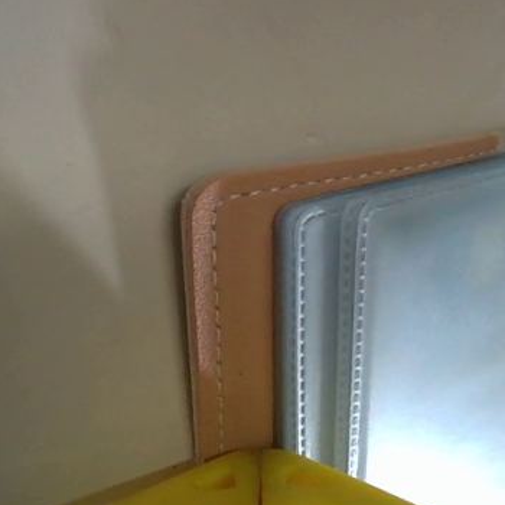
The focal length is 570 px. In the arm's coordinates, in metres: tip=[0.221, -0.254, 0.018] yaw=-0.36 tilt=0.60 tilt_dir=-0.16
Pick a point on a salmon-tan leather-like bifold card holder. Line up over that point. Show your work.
Salmon-tan leather-like bifold card holder: at (233, 208)
Where the gripper would land: (249, 468)
Error right in the image ≈ -0.004 m
Error up in the image ≈ 0.047 m
Image right, in the arm's axes = (cos(yaw), sin(yaw)) = (cos(-0.36), sin(-0.36)) = (0.936, -0.352)
Image up, in the arm's axes = (-sin(yaw), cos(yaw)) = (0.352, 0.936)
Move = error right × image right + error up × image up = -0.004 × (0.936, -0.352) + 0.047 × (0.352, 0.936) = (0.013, 0.045) m
Goal = tip + move = (0.221, -0.254) + (0.013, 0.045) = (0.234, -0.209) m
Length of the move = √(0.013² + 0.045²) = 0.047 m
Already lined up (within 0.02 m)? 0.047 ≥ 0.02, so no
